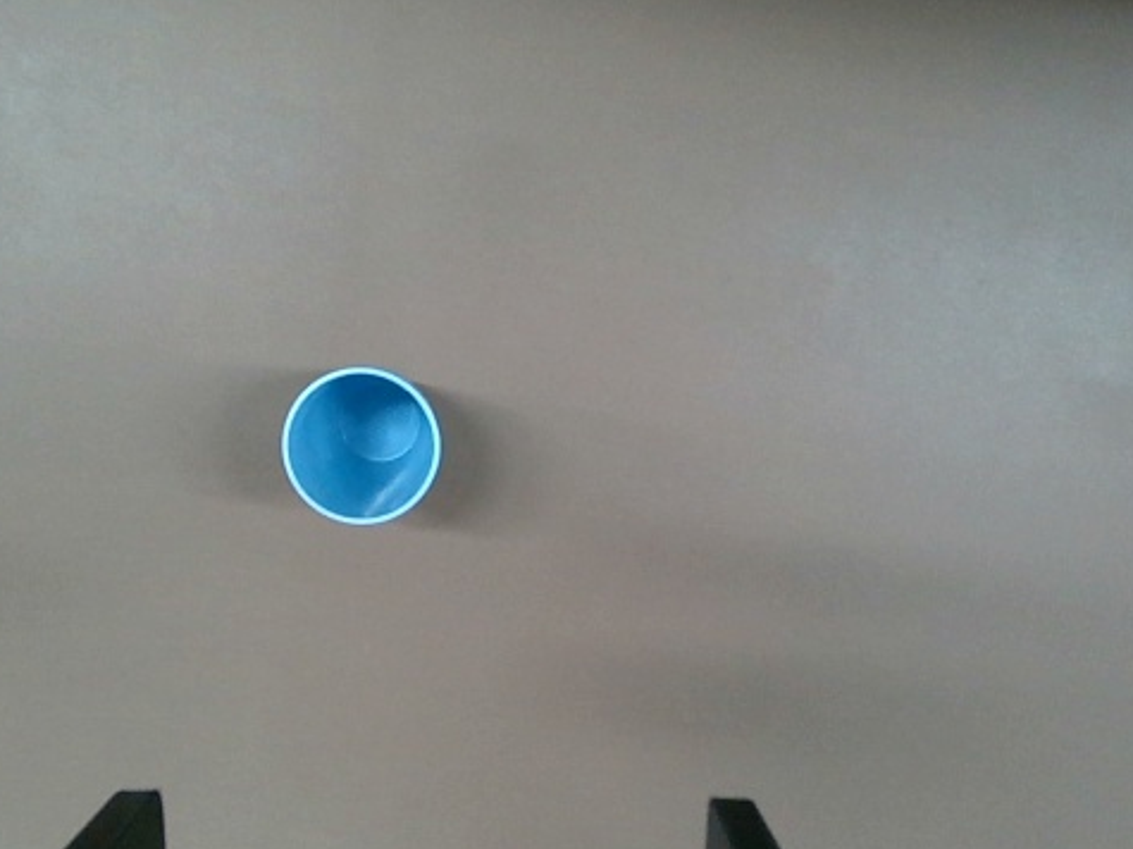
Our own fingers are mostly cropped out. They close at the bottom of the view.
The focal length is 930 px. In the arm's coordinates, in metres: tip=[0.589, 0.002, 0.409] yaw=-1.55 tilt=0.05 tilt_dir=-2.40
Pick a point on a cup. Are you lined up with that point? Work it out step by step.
Cup: at (363, 430)
Going straight down, the gripper lands at: (458, 475)
Gap right in the image ≈ -0.056 m
Gap up in the image ≈ 0.029 m
Image right, in the arm's axes = (cos(yaw), sin(yaw)) = (cos(-1.55), sin(-1.55)) = (0.021, -1.000)
Image up, in the arm's axes = (-sin(yaw), cos(yaw)) = (1.000, 0.021)
Move = gap right · image right + gap up · image up = -0.056 · (0.021, -1.000) + 0.029 · (1.000, 0.021) = (0.028, 0.057) m
Target = tip + move = (0.589, 0.002) + (0.028, 0.057) = (0.617, 0.059) m
Length of the move = √(0.028² + 0.057²) = 0.064 m
Lined up (within 0.02 m)? 0.064 ≥ 0.02, so no
